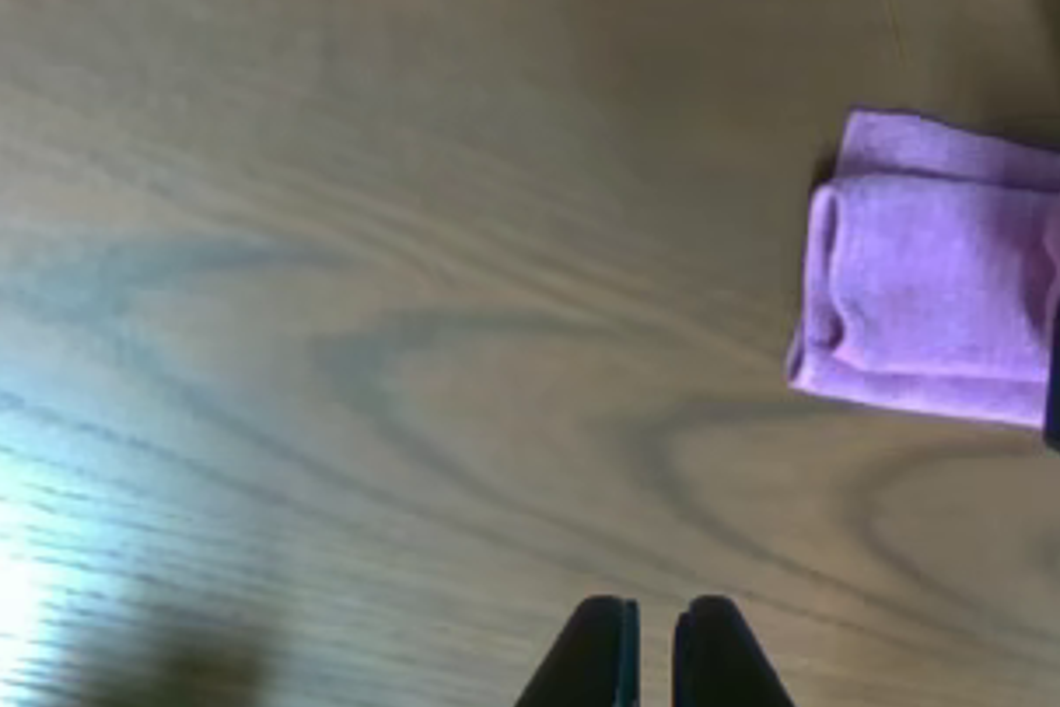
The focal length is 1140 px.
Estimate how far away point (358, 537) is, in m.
0.401
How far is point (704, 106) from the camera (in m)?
0.441
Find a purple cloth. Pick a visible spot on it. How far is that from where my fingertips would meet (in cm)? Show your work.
Where the fingertips would meet: pixel (638, 652), depth: about 9.5 cm
Purple cloth: pixel (956, 215), depth: about 46.7 cm
Forward = object depth - fingertip depth = 46.7 - 9.5 = 37.2 cm
Right of the fingertips: about 12.7 cm
Down from the fingertips: about -4.8 cm
Total distance = sqrt(forward^2 + right^2 + down^2) = sqrt(37.2^2 + 12.7^2 + (-4.8)^2) = 39.6 cm
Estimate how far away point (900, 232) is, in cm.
46.0
